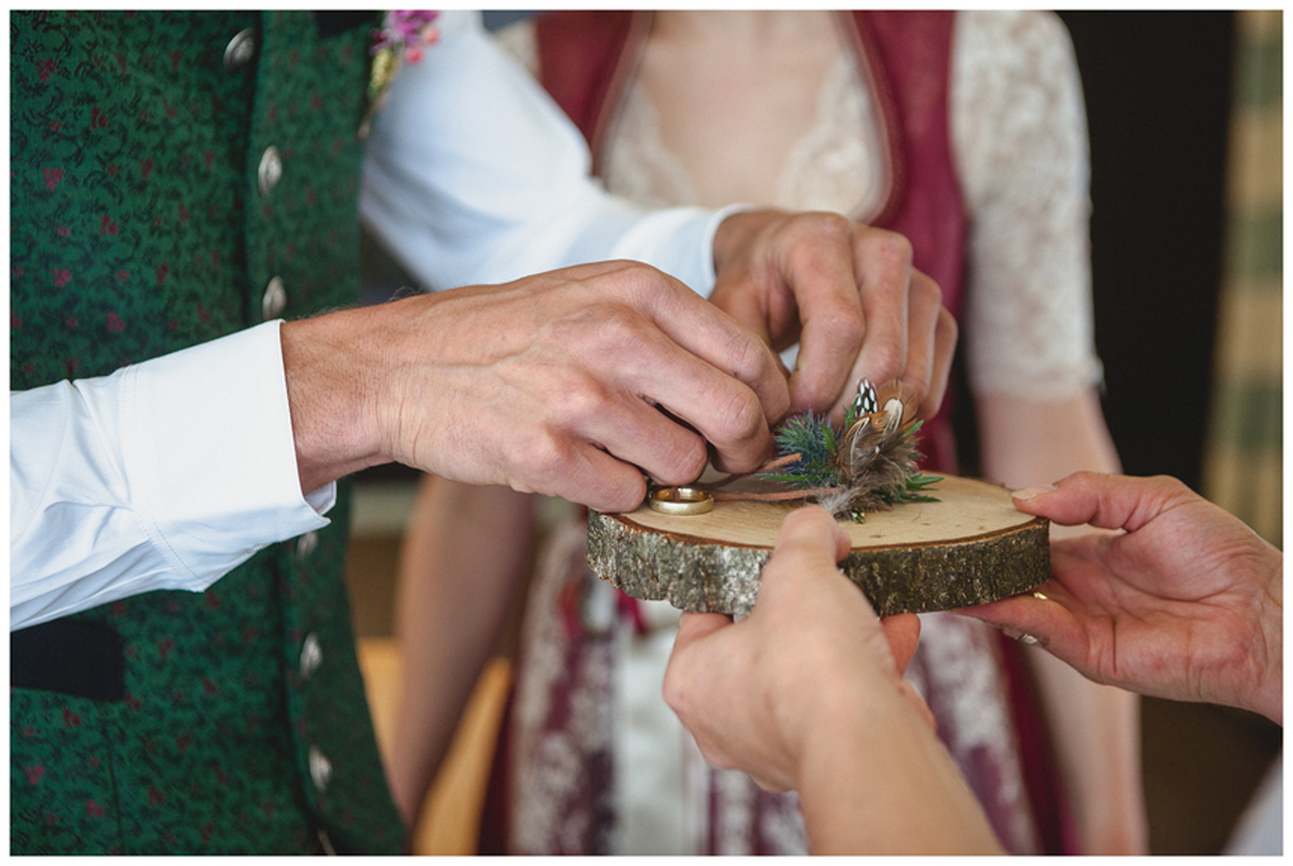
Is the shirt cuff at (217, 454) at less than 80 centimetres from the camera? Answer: Yes.
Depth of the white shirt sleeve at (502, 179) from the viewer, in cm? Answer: 64.0
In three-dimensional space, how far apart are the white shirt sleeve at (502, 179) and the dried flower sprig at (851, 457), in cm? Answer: 27.8
